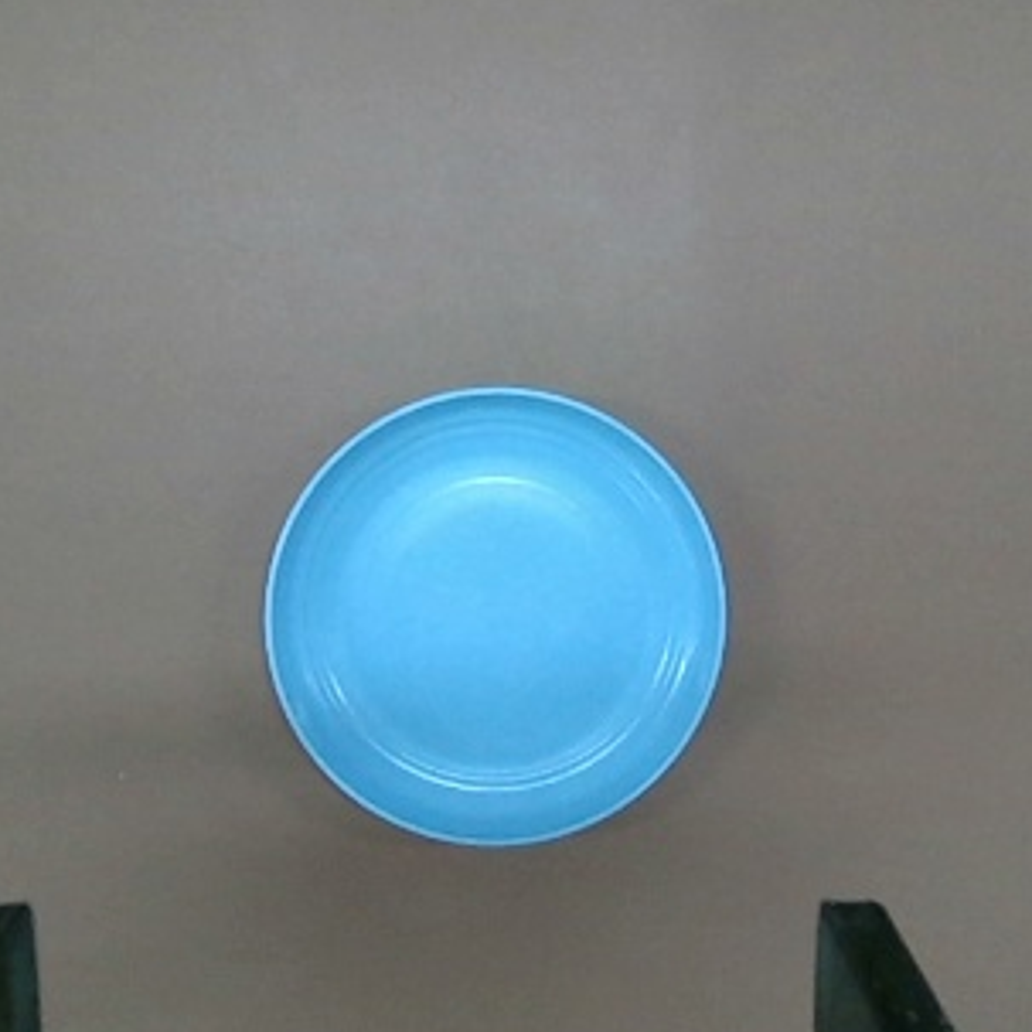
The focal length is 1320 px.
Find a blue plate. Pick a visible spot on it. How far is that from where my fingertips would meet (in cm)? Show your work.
Where the fingertips would meet: pixel (431, 929), depth ~ 16.4 cm
Blue plate: pixel (492, 618), depth ~ 58.3 cm
Ahead = object depth - fingertip depth = 58.3 - 16.4 = 41.9 cm
Right of the fingertips ~ 0.0 cm
Down from the fingertips ~ 2.0 cm
Distance = sqrt(ahead**2 + right**2 + down**2) = sqrt(41.9**2 + 0.0**2 + 2.0**2) = 41.9 cm
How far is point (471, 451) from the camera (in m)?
0.58
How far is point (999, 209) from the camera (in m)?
0.59
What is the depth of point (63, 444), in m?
0.58
